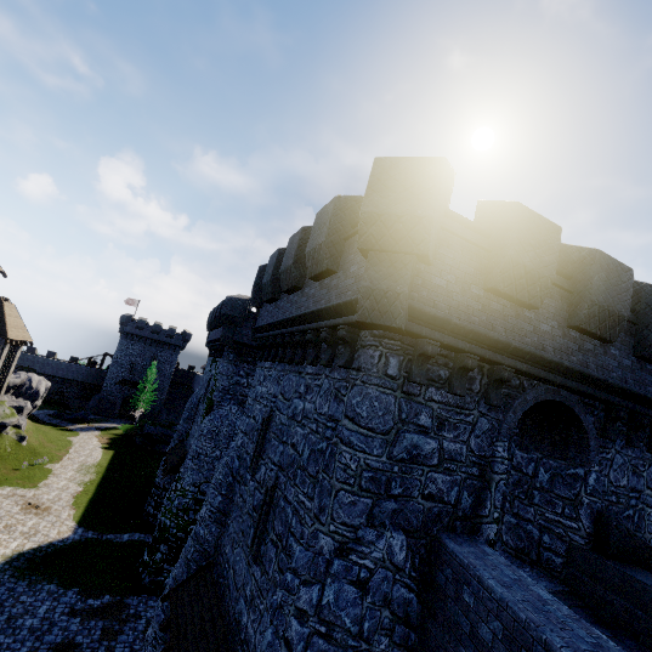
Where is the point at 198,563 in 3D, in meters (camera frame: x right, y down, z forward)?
(-4.18, 7.84, 13.15)

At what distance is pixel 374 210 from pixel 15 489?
35.3m

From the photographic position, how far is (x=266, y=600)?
8.39 m

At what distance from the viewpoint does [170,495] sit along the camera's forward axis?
2384cm

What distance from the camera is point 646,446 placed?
10.1 metres

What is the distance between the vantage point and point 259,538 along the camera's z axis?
968 centimetres

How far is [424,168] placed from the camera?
22.5 feet

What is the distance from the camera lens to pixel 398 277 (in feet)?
22.5

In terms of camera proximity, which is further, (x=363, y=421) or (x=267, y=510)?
(x=267, y=510)

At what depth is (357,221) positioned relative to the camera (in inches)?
349

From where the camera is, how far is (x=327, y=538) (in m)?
6.93

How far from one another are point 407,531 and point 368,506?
39.1 inches

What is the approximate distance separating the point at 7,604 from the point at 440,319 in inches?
919

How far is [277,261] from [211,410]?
1479 centimetres

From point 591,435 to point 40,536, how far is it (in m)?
29.5

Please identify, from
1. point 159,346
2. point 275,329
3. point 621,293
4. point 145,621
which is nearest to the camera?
point 621,293

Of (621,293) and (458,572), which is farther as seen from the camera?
(621,293)

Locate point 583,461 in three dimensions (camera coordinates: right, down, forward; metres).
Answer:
(6.36, 3.34, 9.28)

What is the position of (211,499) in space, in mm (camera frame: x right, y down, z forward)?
(-4012, 6133, 14076)

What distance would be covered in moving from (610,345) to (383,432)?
20.7 ft

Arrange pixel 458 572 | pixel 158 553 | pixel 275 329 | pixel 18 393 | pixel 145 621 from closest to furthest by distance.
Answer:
1. pixel 458 572
2. pixel 275 329
3. pixel 145 621
4. pixel 158 553
5. pixel 18 393

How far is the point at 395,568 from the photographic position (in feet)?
22.1

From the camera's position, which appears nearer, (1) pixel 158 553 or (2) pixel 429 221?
(2) pixel 429 221
